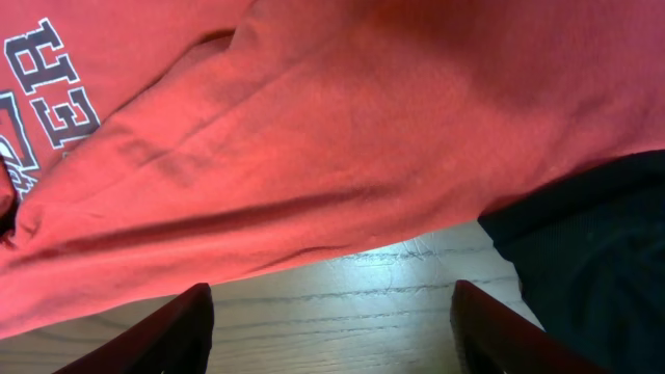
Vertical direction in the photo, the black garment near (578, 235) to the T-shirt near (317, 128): up.
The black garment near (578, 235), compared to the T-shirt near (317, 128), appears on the right side in the image.
